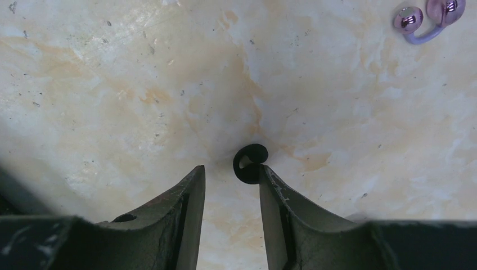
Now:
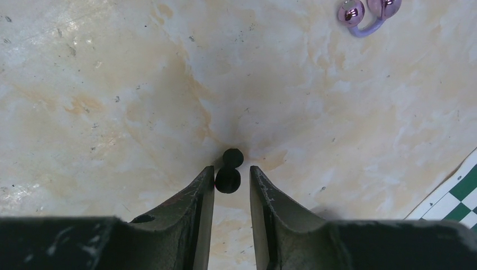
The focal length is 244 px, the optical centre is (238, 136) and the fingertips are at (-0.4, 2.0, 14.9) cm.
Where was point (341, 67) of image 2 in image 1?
[393, 74]
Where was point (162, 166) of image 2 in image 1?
[213, 157]
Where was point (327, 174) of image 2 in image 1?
[370, 181]
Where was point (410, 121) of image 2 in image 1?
[467, 133]
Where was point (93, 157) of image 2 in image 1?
[156, 142]
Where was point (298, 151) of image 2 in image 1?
[342, 154]
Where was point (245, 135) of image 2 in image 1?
[291, 134]
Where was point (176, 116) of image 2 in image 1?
[231, 112]
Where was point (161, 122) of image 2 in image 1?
[216, 116]
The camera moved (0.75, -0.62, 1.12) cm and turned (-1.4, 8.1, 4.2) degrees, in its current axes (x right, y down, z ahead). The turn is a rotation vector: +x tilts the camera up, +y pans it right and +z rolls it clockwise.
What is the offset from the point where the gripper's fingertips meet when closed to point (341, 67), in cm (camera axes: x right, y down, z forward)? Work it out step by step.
In image 1: (393, 74)
Lens distortion: small
With the camera's turn undone = (393, 74) rotated by (1.4, -8.1, -4.2) degrees = (344, 63)
Parallax in y = 63 - 67 = -4 px, too small to triangulate
Depth by eye: about 14.7 cm
Right of the camera = (x - centre x) * depth / focal length = (341 - 238) * 14.7 / 244 = 6.2 cm
Down from the camera = (y - centre y) * depth / focal length = (67 - 136) * 14.7 / 244 = -4.2 cm
Offset = (right, down, depth) - fingertips = (6.2, -4.2, 14.7) - (-0.4, 2.0, 14.9) = (6.6, -6.2, -0.2) cm
Is that point where the fingertips would close? no
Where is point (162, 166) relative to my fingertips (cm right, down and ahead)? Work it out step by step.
In image 1: (213, 157)
Lens distortion: small
With the camera's turn undone = (213, 157) rotated by (1.4, -8.1, -4.2) degrees = (179, 155)
Parallax in x = 179 - 162 = 17 px
Pixels from centre = 179 - 238 = -59 px
Depth = (focal length * move right - pixels from centre * move ahead) / parallax = (244 * 0.75 - (-59) * 1.12) / 17 = (183 - (-66.08)) / 17 = 249.08 / 17 = 14.7 cm
Right of the camera = (x - centre x) * depth / focal length = (162 - 238) * 14.7 / 244 = -4.6 cm
Down from the camera = (y - centre y) * depth / focal length = (166 - 136) * 14.7 / 244 = 1.8 cm
Offset = (right, down, depth) - fingertips = (-4.6, 1.8, 14.7) - (-0.4, 2.0, 14.9) = (-4.2, -0.2, -0.2) cm
Is that point where the fingertips would close? maybe
